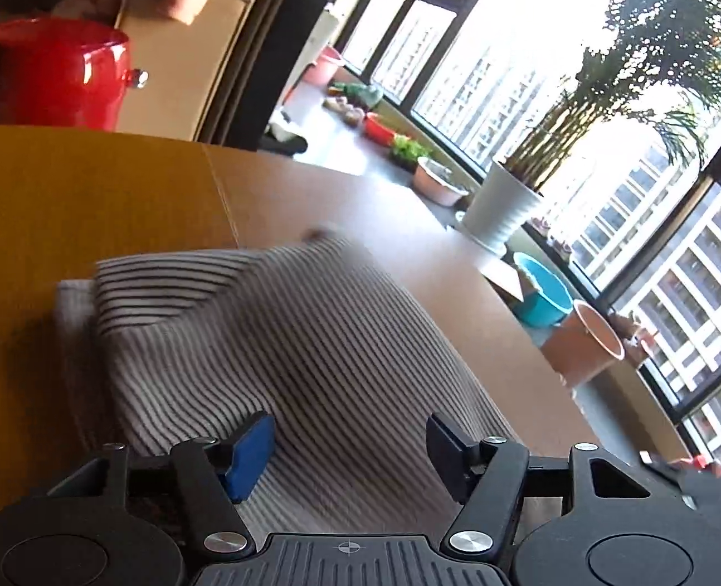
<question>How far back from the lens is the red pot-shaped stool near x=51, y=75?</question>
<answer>0.354 metres</answer>
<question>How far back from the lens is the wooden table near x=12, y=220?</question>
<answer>0.182 metres</answer>
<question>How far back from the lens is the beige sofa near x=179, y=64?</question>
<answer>0.649 metres</answer>
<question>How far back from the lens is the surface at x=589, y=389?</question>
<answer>1.594 metres</answer>
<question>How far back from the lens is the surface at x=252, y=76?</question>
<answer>1.116 metres</answer>
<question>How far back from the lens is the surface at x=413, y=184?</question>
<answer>2.298 metres</answer>
